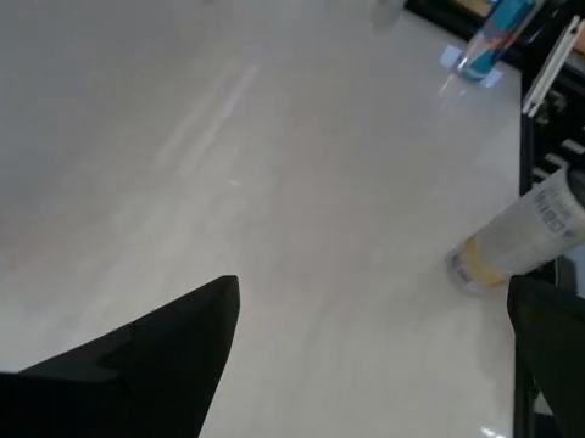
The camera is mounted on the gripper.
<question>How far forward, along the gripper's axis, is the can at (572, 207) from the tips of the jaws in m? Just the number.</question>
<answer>0.17</answer>
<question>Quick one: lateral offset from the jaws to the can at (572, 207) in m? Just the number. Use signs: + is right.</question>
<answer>0.16</answer>
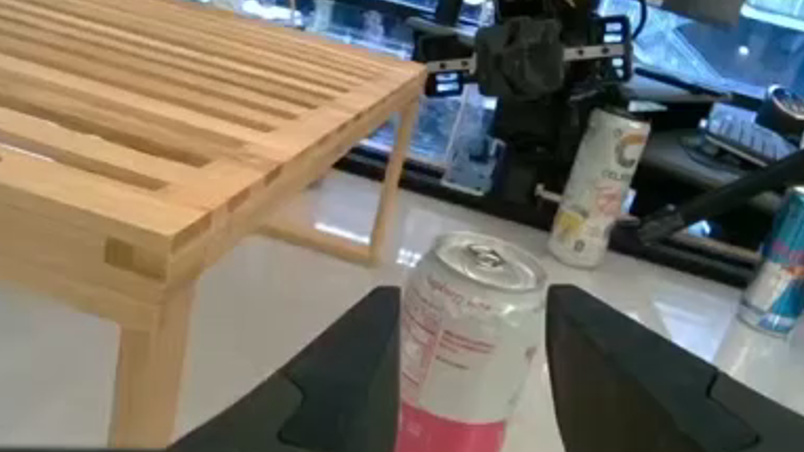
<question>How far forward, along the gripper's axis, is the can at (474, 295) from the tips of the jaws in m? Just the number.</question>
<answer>0.14</answer>
